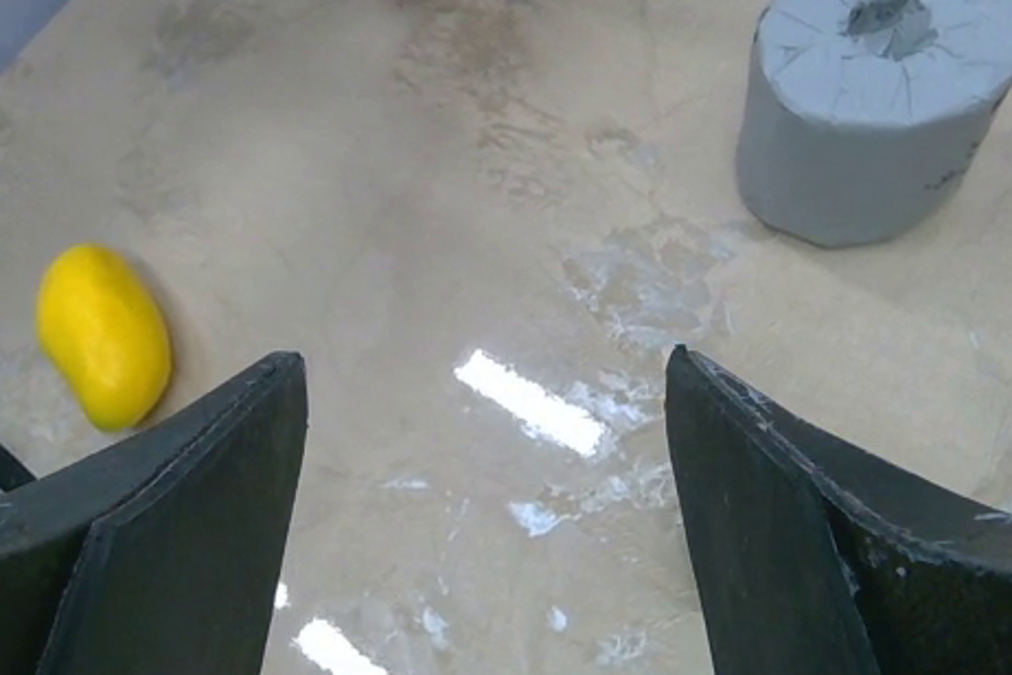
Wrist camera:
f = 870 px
The estimated depth of the yellow fruit at (108, 334) from the camera is 468 millimeters.
A gripper closing on the yellow fruit at (108, 334) needs an opening of about 64 millimeters.
